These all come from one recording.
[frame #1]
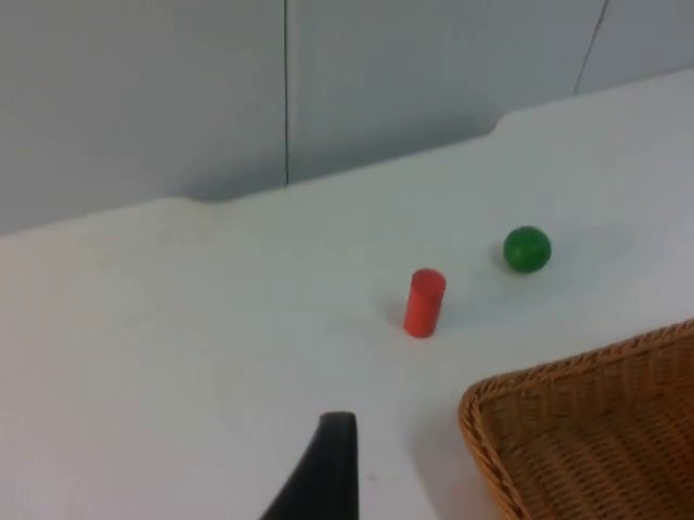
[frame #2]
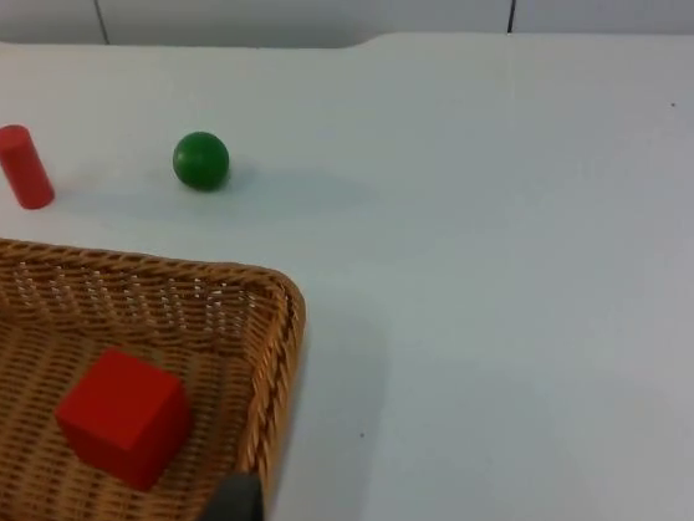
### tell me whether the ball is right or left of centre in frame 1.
right

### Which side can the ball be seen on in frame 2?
left

